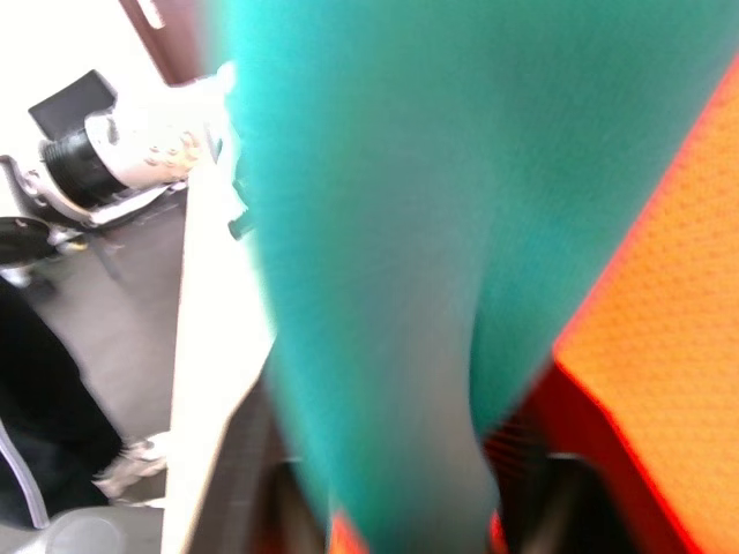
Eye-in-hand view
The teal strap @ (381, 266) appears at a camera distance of six centimetres.
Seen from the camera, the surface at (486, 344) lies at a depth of six centimetres.
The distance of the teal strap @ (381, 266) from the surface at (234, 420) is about three centimetres.
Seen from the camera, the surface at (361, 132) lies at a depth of five centimetres.
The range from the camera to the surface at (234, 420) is seven centimetres.
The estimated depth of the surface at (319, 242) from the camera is five centimetres.
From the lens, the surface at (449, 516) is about six centimetres away.
